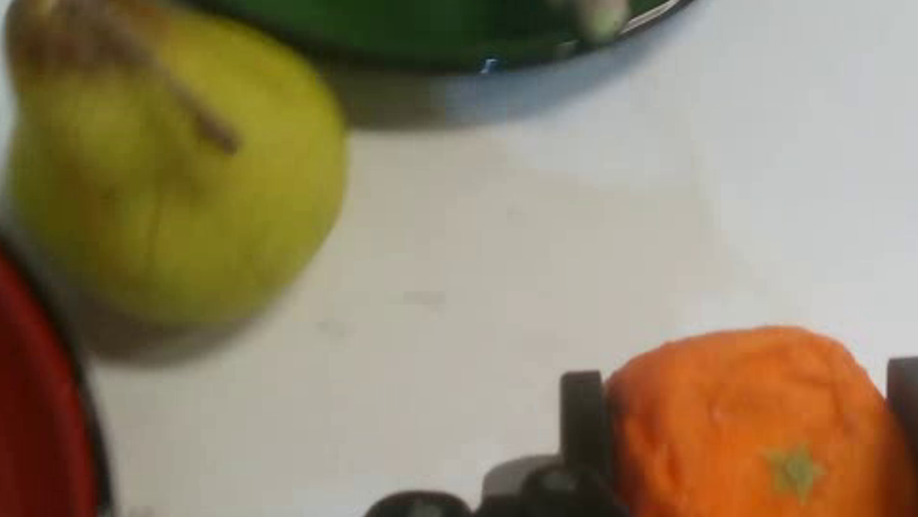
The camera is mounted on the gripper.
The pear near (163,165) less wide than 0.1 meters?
yes

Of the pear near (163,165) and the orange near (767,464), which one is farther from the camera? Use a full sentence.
Ranking the orange near (767,464) and the pear near (163,165) by depth, the farther comes out as the pear.

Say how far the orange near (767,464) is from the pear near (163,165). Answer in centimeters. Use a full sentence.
A string stretched from the orange near (767,464) to the pear near (163,165) would measure 14.6 centimeters.

